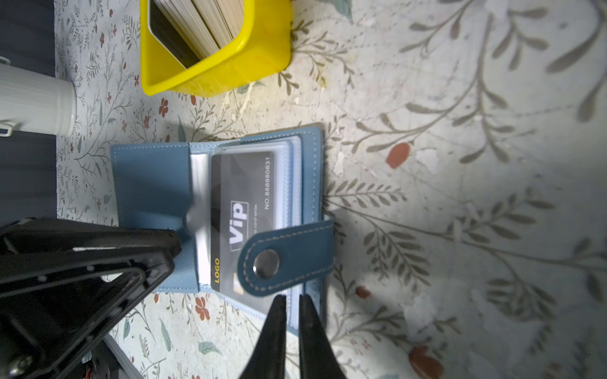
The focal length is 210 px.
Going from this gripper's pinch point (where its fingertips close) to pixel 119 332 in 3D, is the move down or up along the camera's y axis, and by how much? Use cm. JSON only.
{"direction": "down", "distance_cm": 12.3}

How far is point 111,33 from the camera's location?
0.27 m

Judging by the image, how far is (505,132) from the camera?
73mm

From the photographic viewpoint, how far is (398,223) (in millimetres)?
91

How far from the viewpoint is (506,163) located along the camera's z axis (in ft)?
0.24

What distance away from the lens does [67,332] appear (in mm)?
100

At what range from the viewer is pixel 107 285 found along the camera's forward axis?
11.2 cm

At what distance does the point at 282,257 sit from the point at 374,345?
0.06 metres

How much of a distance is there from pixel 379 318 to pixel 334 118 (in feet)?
0.29

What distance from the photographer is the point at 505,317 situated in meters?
0.07

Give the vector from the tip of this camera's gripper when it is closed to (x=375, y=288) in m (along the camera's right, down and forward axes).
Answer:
(0.036, -0.007, 0.002)

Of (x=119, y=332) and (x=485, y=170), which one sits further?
(x=119, y=332)

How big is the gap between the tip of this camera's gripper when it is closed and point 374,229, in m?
0.05

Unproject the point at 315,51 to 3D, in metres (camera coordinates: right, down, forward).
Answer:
(0.011, -0.066, 0.111)

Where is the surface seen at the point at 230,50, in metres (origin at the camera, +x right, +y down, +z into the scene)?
(-0.026, -0.053, 0.088)

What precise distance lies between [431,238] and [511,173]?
33 millimetres

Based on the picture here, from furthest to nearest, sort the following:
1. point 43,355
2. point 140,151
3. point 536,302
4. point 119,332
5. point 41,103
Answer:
point 41,103, point 119,332, point 140,151, point 43,355, point 536,302

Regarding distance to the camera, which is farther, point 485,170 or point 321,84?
point 321,84

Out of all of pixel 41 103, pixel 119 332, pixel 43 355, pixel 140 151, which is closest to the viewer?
pixel 43 355

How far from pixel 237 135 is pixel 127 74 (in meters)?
0.20

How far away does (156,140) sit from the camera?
0.681 ft

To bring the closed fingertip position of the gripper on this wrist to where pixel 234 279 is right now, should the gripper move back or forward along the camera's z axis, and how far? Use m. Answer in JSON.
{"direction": "forward", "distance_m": 0.031}

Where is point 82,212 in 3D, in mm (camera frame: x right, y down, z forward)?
(-349, 41, 350)

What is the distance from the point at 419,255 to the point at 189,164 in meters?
0.14

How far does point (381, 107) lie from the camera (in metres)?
0.10

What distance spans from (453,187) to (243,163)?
0.10m
